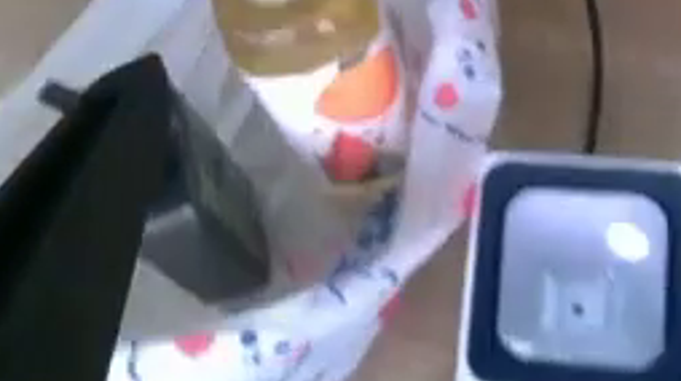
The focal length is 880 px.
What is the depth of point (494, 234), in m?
0.348
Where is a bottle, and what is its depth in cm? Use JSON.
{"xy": [301, 20], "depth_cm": 30.5}
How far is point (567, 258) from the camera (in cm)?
34.2
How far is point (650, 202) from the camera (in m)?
0.345
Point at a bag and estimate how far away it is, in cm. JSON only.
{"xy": [223, 376], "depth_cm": 30.4}
